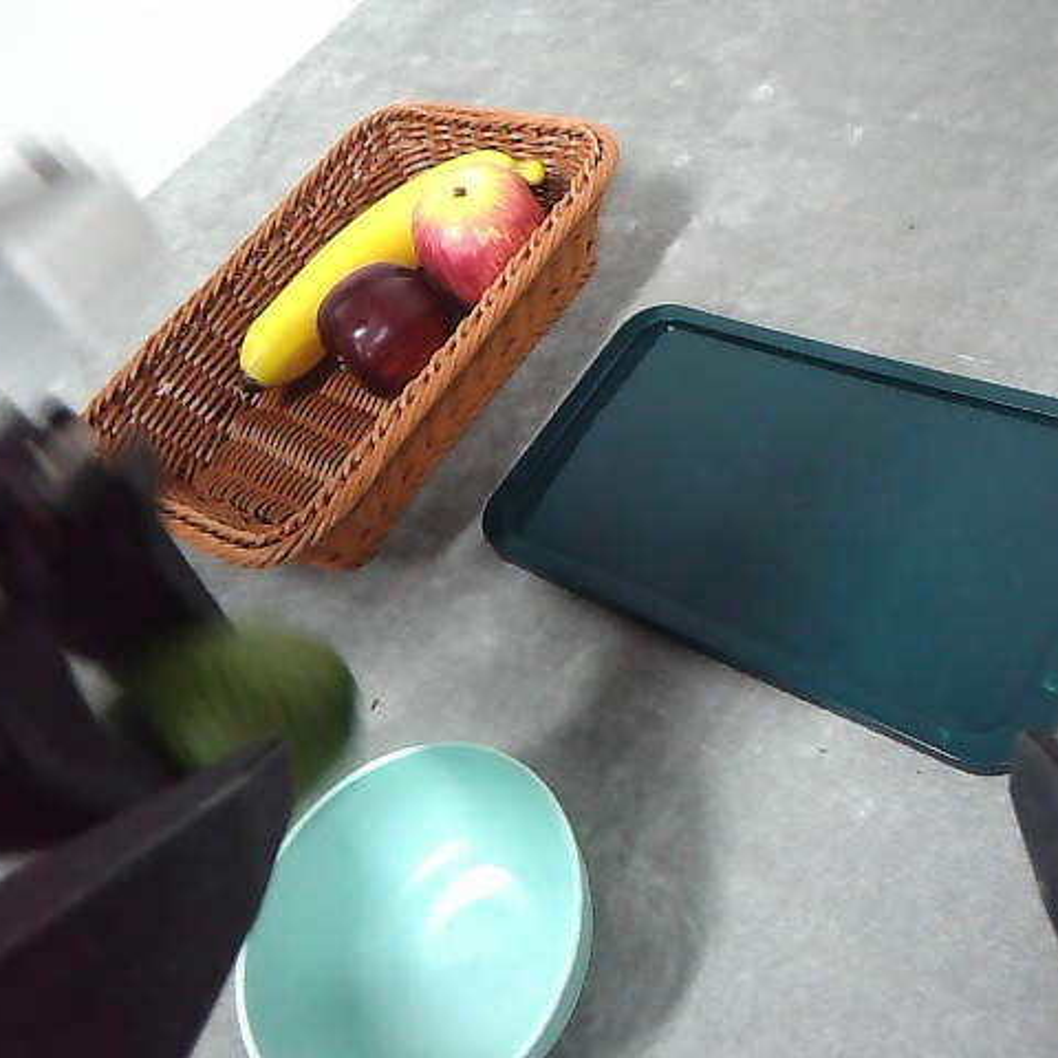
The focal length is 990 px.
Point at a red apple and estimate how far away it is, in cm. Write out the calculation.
Position in the image: (382, 320)
Endpoints: (343, 362), (424, 281)
Apparent size = √((424 − 343)² + (362 − 281)²) = 115 px
Real size ≈ 5.8 cm
Depth = focal length × real size ÷ apparent size = 990 × 5.8 ÷ 115 = 49.9 cm
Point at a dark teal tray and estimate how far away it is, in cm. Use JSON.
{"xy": [902, 541], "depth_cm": 40.4}
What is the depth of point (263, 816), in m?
0.115
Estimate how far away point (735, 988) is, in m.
0.332
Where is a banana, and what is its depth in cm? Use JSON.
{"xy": [278, 351], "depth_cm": 53.2}
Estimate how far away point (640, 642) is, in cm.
41.8
